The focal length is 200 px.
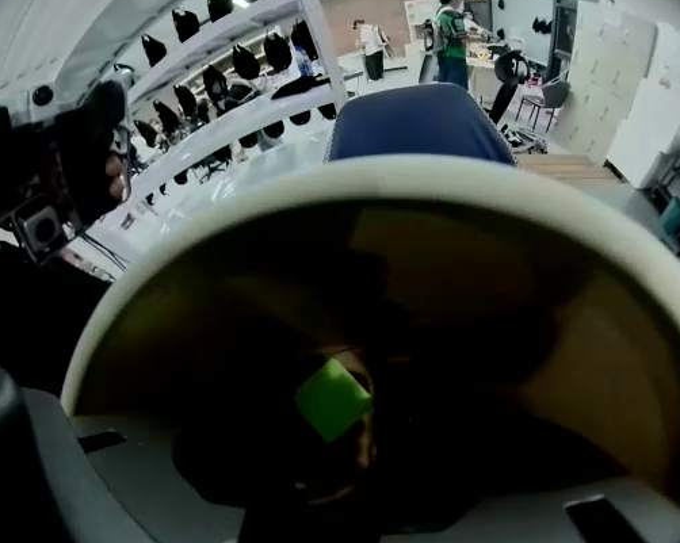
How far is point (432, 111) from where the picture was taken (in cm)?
34.3

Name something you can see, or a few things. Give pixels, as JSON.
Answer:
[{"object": "green block", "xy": [332, 398]}]

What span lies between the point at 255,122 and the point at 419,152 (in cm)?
75.4

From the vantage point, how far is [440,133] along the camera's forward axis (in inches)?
14.26

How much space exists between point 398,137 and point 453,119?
4.89 inches

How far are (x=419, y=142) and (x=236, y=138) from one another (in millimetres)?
823

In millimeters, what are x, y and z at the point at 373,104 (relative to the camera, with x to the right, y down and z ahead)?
(69, -340, 354)

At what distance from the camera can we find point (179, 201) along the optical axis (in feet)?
4.936

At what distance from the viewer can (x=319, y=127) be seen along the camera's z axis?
1284mm

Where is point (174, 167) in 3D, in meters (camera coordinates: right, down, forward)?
(-0.876, -0.570, 0.848)

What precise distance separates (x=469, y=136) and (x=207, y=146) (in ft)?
3.466

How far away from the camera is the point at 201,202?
1.336 metres

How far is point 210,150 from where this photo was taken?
81.3cm

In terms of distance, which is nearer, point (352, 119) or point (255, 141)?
point (352, 119)

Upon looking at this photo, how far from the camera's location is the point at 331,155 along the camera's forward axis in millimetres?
402

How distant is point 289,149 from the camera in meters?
1.253
